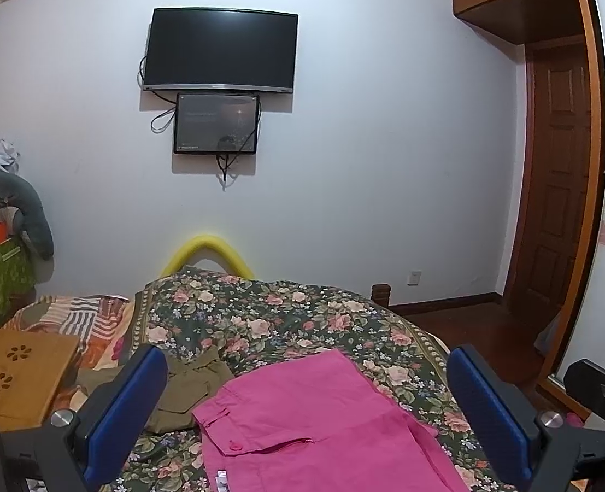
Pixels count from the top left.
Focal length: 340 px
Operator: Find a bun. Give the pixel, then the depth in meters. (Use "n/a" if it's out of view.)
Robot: n/a
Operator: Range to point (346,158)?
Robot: It's 1.7 m away.
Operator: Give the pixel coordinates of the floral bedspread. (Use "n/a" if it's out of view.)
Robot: (283,315)
